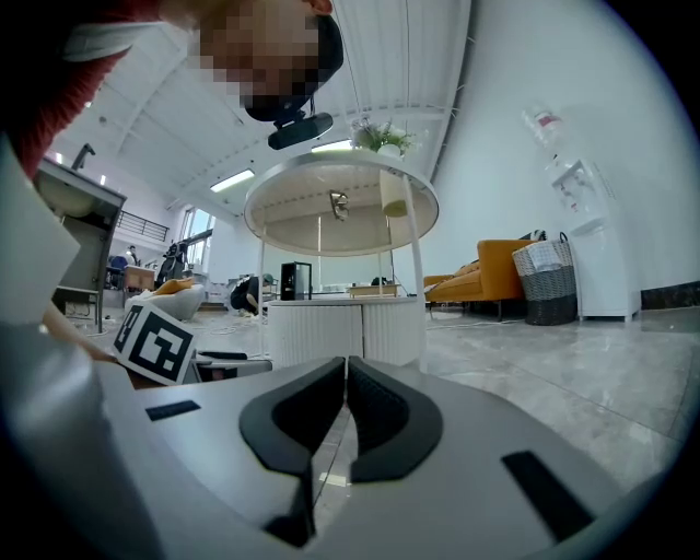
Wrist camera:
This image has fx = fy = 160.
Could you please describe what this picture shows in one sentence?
A fisheye view from a gripper with dark jaws shows a bright room with a shiny tiled floor, a round white table, seating, and a person leaning in at the upper left whose face is blurred out.
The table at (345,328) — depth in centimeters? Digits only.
29.8
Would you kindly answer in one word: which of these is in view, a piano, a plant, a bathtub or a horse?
Plant
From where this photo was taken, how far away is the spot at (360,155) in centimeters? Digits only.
23.5
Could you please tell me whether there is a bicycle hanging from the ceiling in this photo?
No, there is no bicycle hanging from the ceiling.
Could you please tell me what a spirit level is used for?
A spirit level is used to check whether a surface is perfectly horizontal or vertical.
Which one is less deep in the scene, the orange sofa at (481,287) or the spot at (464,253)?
orange sofa at (481,287)
